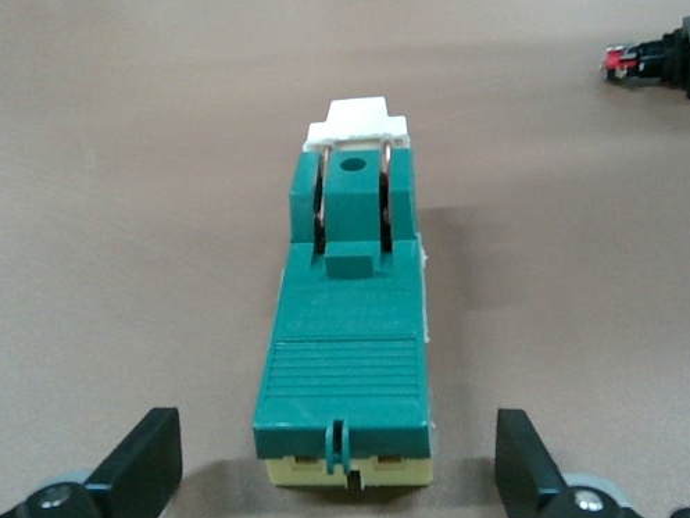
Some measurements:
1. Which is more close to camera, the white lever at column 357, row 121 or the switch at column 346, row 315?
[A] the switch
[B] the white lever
[A]
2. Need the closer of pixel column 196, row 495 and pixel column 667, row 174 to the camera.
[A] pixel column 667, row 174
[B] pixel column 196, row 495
[B]
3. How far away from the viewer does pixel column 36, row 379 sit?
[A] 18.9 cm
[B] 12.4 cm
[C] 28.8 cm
[A]
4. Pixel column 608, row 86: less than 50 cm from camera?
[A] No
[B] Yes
[B]
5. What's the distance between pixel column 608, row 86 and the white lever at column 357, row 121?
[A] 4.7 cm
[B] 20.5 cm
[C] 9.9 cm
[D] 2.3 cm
[B]
